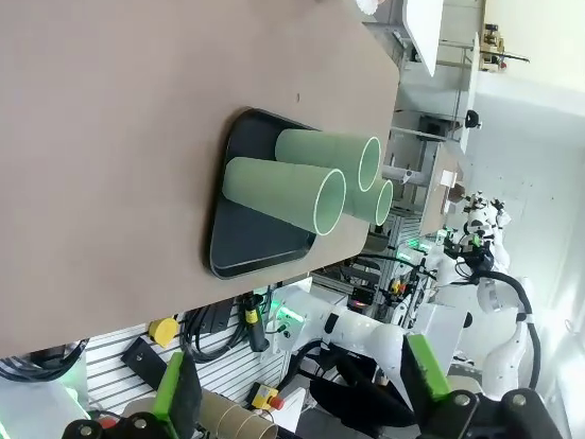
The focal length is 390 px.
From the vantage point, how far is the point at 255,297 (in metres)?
0.924

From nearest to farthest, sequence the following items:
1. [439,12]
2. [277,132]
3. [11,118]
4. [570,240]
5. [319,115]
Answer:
1. [11,118]
2. [277,132]
3. [319,115]
4. [439,12]
5. [570,240]

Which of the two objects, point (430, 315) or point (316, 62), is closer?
point (316, 62)

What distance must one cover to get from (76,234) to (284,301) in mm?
792

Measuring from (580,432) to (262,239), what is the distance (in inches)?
131.68

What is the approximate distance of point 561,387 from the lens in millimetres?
2930

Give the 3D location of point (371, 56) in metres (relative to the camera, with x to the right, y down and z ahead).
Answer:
(0.194, -0.405, 0.888)

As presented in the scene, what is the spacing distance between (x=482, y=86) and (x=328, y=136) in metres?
3.792

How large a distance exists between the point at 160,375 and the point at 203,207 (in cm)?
40.9

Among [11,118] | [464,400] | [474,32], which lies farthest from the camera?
[474,32]

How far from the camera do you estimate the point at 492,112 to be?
3928 mm

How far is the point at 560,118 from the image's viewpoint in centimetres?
330.3

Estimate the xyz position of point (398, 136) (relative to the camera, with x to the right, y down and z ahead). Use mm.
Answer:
(1293, -1015, 4511)

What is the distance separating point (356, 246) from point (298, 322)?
281 mm

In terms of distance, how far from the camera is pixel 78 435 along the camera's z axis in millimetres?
81

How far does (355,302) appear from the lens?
8.913 ft

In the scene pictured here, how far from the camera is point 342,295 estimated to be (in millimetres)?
2526

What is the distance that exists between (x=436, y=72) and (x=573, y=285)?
2899 mm

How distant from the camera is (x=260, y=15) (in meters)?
0.510

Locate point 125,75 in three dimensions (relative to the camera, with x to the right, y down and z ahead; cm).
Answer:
(-17.6, -15.0, 36.0)

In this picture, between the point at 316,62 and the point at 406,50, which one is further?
the point at 406,50

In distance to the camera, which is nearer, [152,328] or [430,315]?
[152,328]

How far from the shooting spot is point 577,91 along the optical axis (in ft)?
9.878
